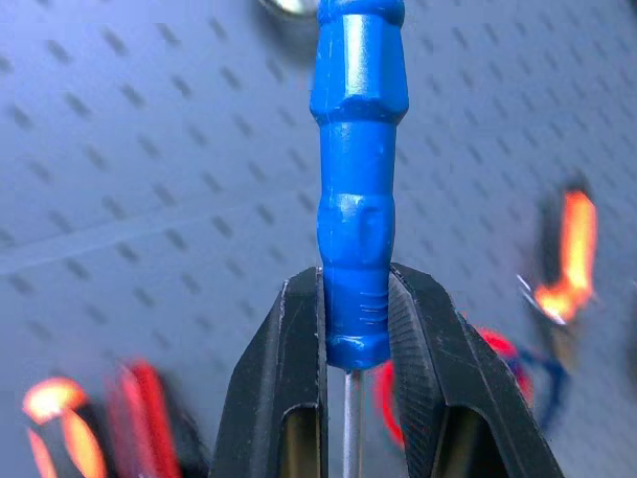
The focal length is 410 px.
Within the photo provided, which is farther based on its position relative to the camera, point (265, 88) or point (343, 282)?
point (265, 88)

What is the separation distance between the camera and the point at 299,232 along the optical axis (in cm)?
23.1

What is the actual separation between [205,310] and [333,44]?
0.162m

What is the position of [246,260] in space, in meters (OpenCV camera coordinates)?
(-0.039, 0.012, 0.222)

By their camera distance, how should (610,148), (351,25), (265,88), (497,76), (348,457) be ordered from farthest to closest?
(610,148) → (497,76) → (265,88) → (348,457) → (351,25)

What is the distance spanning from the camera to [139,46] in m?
0.190

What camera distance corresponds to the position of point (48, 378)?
0.190 m

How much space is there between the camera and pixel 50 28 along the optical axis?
6.94 inches

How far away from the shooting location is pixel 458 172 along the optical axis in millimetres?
264

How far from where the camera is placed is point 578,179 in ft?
0.991

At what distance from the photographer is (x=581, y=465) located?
358 millimetres

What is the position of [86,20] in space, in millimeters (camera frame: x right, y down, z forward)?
(-104, -98, 181)

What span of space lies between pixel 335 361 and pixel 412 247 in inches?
6.85

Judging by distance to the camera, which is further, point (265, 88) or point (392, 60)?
point (265, 88)

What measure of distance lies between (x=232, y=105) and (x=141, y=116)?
0.145ft

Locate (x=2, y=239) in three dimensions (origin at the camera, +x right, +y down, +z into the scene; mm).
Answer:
(-142, 0, 180)

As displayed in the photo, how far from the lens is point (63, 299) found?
0.629 ft

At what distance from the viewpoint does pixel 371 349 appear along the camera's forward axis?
96 mm

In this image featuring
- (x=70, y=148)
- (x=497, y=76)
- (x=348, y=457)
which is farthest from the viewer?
(x=497, y=76)

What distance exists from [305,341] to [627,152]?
358mm

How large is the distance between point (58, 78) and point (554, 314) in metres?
0.340

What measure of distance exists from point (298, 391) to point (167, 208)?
0.540ft
